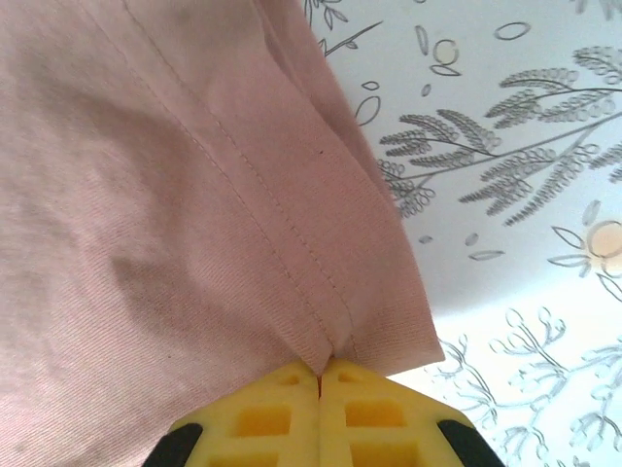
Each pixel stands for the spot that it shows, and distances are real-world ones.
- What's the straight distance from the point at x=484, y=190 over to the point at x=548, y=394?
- 67 millimeters
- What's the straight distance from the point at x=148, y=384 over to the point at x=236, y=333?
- 29 millimeters
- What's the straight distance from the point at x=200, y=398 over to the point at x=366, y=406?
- 55 millimeters
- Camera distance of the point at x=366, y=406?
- 71 millimeters
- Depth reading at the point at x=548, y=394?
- 113 millimeters
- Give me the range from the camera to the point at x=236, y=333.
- 101 millimeters
